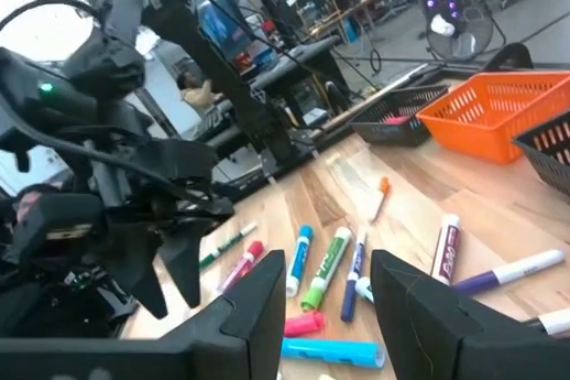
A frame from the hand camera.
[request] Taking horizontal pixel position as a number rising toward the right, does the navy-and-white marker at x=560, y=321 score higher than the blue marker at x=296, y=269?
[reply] yes
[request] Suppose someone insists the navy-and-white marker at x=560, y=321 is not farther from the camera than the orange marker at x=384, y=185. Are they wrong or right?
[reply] right
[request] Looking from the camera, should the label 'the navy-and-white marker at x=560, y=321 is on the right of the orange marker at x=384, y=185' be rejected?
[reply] no
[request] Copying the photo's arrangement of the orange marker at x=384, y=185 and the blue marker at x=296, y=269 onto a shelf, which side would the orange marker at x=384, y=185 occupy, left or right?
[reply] right
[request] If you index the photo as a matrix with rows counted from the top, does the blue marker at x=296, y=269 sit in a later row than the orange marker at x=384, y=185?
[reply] yes
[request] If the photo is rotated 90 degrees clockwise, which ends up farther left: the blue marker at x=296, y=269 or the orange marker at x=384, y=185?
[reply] the blue marker
